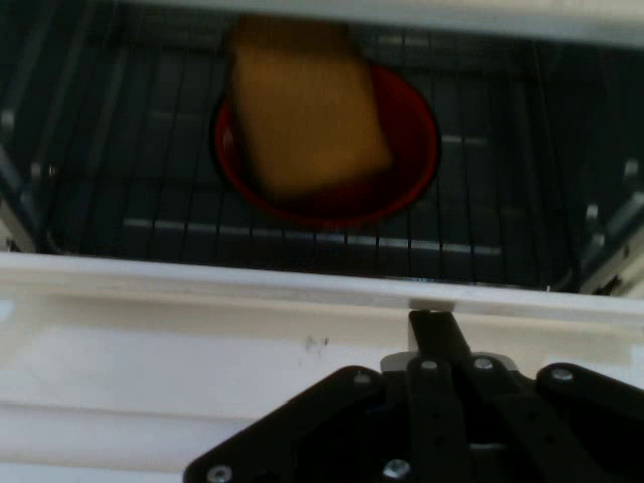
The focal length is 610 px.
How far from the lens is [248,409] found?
0.42m

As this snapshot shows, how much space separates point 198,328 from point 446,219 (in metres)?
0.20

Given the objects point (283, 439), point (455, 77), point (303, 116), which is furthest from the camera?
point (455, 77)

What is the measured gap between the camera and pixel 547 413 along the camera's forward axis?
0.358ft

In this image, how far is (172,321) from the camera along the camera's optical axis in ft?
1.49

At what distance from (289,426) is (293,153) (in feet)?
1.00

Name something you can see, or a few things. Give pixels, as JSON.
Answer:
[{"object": "red bowl", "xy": [414, 151]}]

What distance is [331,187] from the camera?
0.41m

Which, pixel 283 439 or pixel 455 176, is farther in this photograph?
pixel 455 176

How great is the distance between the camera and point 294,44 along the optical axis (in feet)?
1.30

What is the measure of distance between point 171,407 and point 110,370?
5.2cm

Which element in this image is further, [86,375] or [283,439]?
[86,375]

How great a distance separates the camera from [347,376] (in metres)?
0.13

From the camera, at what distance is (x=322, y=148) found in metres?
0.41

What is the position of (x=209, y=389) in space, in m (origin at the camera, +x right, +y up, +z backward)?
(-0.079, -0.105, -0.429)

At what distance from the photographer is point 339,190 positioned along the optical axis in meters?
0.41

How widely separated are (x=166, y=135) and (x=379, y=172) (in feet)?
0.56

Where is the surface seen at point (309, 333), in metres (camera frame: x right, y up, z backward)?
(-0.010, -0.070, -0.456)
